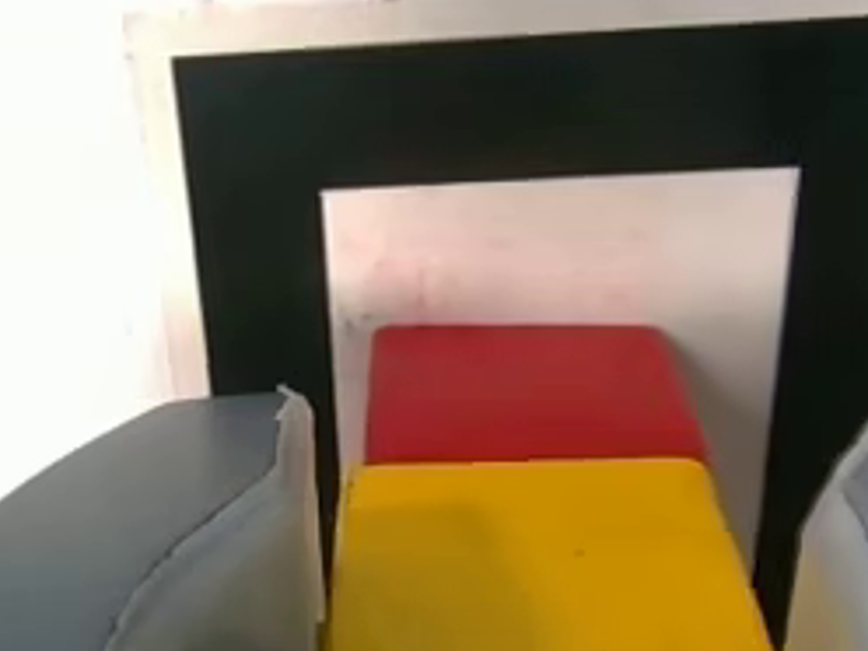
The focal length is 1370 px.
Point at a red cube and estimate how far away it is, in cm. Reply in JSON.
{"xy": [456, 393], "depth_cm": 17.0}
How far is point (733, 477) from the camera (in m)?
0.200
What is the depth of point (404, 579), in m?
0.132
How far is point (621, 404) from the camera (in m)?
0.164
